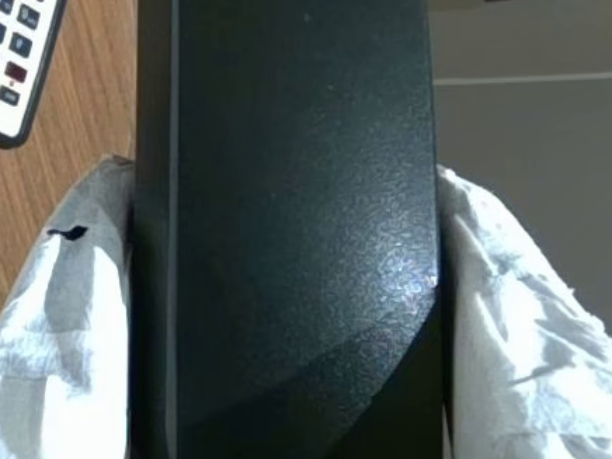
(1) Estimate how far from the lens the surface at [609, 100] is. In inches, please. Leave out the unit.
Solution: 41.1
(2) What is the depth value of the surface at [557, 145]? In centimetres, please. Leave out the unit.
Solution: 105.3
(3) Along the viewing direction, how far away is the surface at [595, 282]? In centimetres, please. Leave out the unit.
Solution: 100.8
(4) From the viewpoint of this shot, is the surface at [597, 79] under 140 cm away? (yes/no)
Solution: Yes
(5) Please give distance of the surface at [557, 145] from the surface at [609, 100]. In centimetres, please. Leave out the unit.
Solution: 7.1
